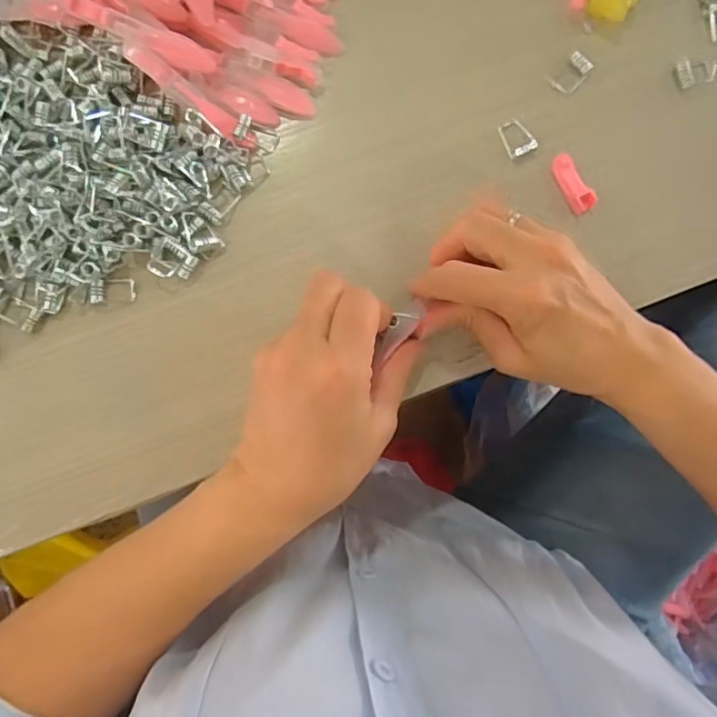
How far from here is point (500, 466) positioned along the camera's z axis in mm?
445

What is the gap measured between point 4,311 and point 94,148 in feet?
0.324

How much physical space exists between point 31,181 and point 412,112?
0.680 feet

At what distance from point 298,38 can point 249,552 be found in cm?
27.5

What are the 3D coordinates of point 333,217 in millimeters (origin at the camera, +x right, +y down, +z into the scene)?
(-14, -79, 317)

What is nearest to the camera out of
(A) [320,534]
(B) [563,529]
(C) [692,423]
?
(C) [692,423]

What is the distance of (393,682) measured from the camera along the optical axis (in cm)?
24.5

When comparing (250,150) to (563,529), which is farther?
(563,529)

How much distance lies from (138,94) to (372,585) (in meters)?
0.297

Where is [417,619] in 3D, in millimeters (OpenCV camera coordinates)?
(29, 128, 274)

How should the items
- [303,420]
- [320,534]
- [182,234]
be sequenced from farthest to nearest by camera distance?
[320,534] > [182,234] > [303,420]

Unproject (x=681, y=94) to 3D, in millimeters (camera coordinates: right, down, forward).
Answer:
(191, -156, 332)

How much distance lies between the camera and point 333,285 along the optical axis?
0.848ft

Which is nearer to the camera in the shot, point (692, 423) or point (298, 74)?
point (692, 423)

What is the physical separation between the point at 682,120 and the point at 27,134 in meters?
0.370

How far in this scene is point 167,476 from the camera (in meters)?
0.307

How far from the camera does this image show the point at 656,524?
37.0 cm

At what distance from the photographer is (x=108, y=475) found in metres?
0.305

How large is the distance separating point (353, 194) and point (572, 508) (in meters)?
0.264

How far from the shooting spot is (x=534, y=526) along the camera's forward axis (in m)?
0.413

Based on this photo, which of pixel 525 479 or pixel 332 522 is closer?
pixel 332 522

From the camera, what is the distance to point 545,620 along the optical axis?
0.246m

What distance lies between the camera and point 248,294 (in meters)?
0.314
